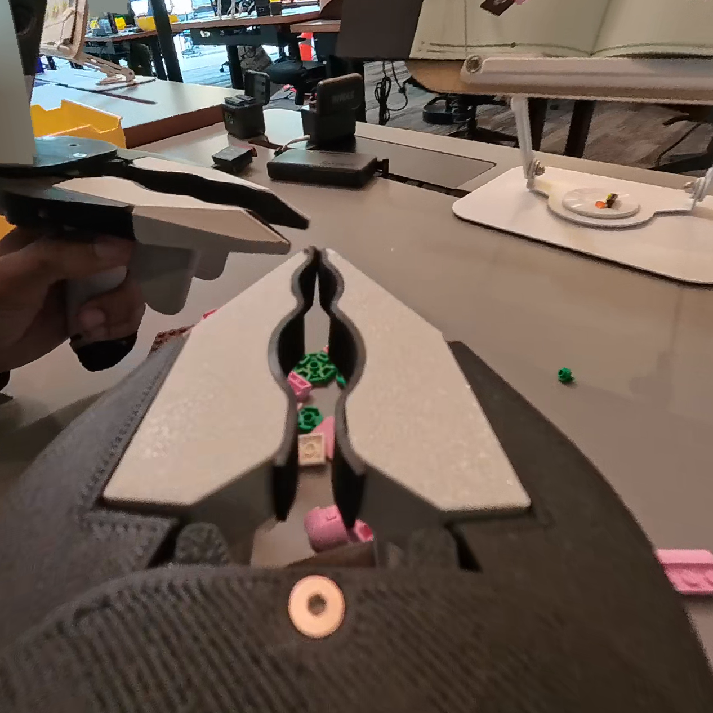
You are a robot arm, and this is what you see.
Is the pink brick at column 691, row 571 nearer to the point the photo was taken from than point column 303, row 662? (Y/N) N
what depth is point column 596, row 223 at 39.7cm
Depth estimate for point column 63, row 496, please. 6.5cm
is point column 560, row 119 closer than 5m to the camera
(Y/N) Y
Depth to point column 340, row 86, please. 58.0cm
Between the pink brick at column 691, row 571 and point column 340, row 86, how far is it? 61.3cm
